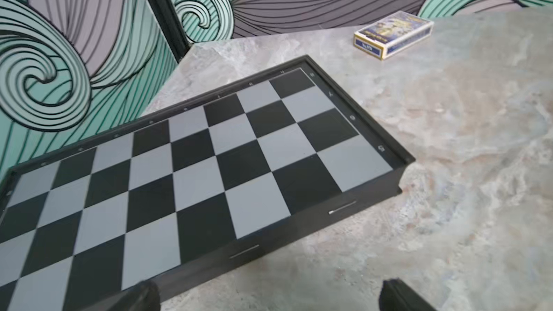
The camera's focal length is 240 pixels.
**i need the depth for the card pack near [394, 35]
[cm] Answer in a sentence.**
The z-distance from the camera to the card pack near [394, 35] is 32.8 cm.

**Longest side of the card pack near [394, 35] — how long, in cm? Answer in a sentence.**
The longest side of the card pack near [394, 35] is approximately 9.5 cm.

